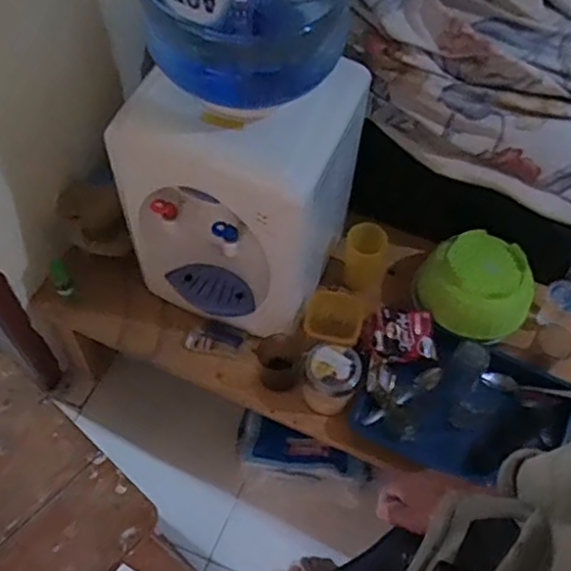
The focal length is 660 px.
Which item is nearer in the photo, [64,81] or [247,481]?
[64,81]

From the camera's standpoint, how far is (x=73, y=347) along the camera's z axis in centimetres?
137.0

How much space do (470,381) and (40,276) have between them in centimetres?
79.1

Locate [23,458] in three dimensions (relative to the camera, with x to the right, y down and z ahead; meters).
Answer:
(-0.277, 0.183, 0.694)

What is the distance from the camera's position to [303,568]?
1.23m

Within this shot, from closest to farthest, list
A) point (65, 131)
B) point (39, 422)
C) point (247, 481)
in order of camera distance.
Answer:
1. point (39, 422)
2. point (65, 131)
3. point (247, 481)

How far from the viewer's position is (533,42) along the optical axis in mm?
1013

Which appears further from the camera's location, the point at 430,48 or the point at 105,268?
the point at 105,268

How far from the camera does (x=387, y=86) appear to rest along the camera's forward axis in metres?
1.04

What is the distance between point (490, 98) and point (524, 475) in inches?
27.02

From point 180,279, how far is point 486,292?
537mm

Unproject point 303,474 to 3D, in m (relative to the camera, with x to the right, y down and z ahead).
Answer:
(0.036, 0.387, 1.329)

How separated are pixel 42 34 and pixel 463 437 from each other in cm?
97.2

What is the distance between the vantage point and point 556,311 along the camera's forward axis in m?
1.15

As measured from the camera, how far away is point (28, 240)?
1.21 metres

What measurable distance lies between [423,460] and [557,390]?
0.878 feet

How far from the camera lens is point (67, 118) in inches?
48.34

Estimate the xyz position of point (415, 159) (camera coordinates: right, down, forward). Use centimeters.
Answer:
(22.3, -21.5, 112.7)

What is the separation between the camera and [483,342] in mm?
1164

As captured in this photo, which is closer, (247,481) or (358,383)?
(358,383)

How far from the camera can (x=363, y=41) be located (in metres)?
1.01

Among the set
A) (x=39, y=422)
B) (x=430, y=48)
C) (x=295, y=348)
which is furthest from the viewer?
(x=295, y=348)

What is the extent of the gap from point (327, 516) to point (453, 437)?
1.376 feet
